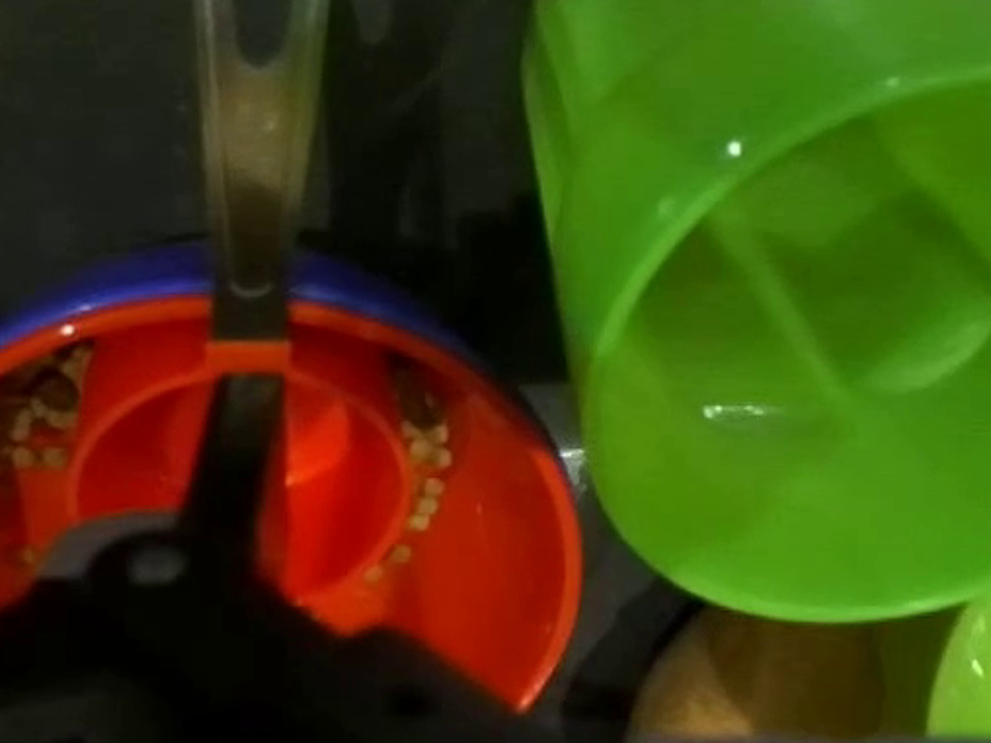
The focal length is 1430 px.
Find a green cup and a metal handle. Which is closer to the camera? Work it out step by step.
Green cup: at (900, 217), depth ≈ 24.2 cm
Metal handle: at (258, 90), depth ≈ 21.0 cm
Comparison: 21.0 < 24.2
Answer: metal handle
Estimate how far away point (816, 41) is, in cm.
16.6
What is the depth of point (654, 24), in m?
0.194
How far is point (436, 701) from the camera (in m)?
0.092
